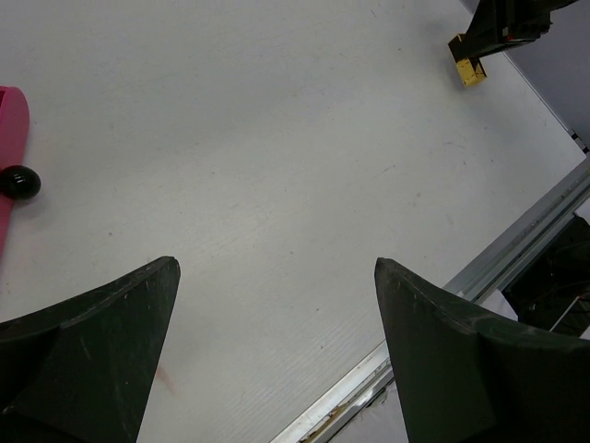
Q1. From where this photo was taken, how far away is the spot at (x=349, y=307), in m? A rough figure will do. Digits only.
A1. 0.39

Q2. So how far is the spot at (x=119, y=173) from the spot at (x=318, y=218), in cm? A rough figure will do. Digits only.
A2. 22

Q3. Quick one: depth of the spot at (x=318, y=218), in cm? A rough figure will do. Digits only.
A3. 41

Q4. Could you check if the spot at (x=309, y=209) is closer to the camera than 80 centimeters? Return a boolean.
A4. true

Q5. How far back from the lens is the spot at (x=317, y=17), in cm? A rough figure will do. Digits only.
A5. 51

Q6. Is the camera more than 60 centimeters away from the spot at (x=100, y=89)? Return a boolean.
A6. false

